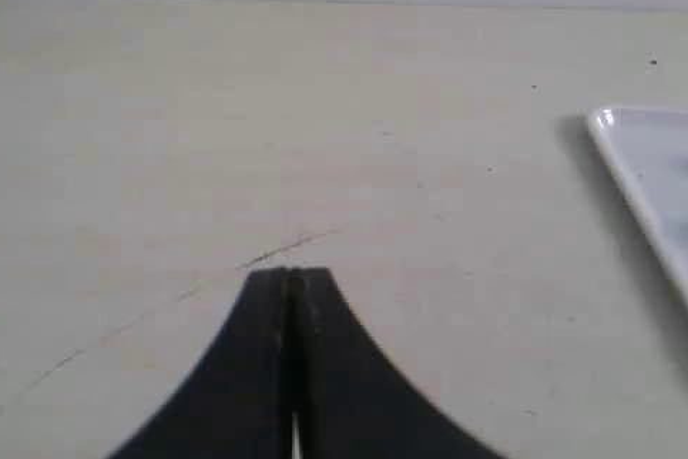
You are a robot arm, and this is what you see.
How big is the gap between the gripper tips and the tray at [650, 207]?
0.380 metres

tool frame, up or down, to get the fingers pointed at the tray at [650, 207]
down

